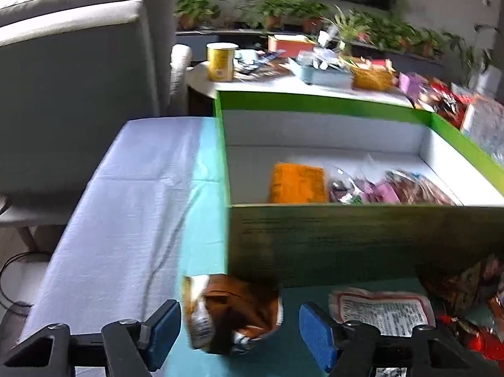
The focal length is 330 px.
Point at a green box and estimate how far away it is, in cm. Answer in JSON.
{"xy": [368, 241], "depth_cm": 19.2}
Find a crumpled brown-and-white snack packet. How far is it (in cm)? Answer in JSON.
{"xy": [232, 317], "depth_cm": 16.3}
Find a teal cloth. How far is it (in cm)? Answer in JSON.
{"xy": [204, 202], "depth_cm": 28.2}
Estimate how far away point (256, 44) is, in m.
2.035
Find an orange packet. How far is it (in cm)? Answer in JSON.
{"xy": [298, 182], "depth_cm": 24.0}
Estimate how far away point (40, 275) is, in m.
0.848
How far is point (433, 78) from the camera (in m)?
2.295
